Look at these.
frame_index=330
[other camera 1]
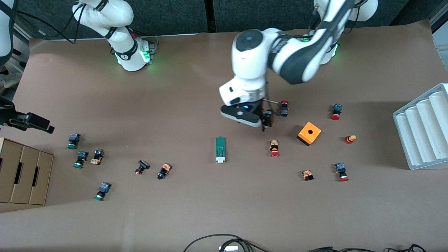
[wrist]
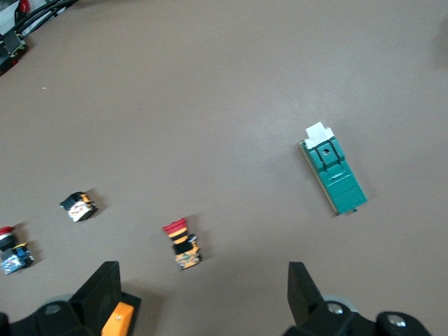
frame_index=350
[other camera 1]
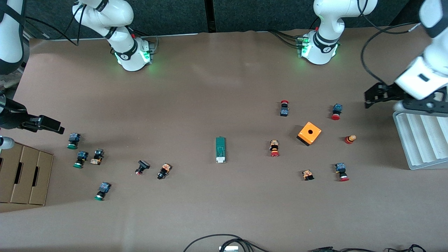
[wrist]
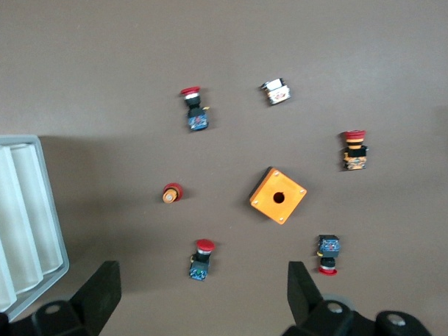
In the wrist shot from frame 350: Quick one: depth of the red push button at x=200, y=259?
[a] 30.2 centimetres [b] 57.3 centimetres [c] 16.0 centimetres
b
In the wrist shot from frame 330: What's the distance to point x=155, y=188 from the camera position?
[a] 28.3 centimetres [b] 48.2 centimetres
b
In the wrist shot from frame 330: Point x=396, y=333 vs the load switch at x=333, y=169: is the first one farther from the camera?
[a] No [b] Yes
a
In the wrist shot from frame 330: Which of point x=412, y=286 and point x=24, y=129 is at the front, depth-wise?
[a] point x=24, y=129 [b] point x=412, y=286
b
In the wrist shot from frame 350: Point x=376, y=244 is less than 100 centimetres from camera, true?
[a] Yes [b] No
a
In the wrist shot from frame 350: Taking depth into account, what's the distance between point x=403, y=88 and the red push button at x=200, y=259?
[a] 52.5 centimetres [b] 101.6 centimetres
a
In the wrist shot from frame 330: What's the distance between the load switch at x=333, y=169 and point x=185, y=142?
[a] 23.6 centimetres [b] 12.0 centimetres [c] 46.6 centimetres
a
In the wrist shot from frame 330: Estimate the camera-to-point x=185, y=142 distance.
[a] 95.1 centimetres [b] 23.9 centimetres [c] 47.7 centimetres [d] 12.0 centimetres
c
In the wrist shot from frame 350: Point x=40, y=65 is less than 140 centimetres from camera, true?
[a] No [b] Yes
b
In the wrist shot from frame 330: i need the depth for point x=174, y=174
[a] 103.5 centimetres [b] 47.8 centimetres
b
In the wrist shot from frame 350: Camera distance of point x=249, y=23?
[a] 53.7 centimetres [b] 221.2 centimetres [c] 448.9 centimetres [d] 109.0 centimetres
a
